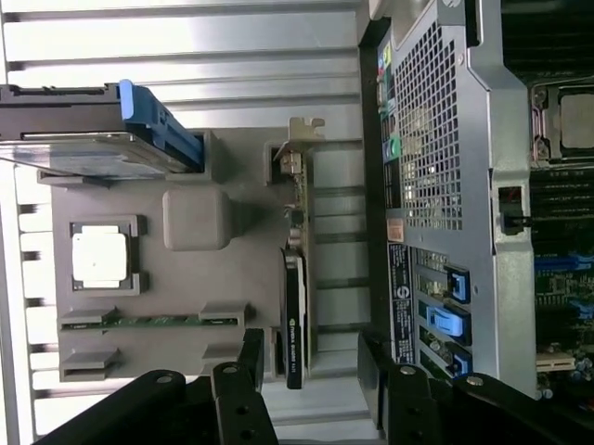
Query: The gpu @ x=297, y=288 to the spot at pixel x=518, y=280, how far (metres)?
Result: I'd say 0.126 m.
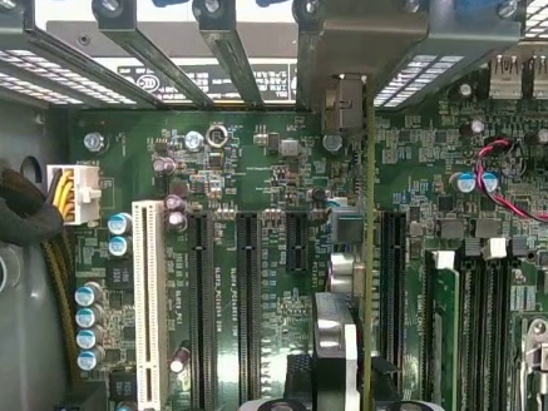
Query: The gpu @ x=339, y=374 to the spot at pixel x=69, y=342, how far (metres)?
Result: I'd say 0.139 m.
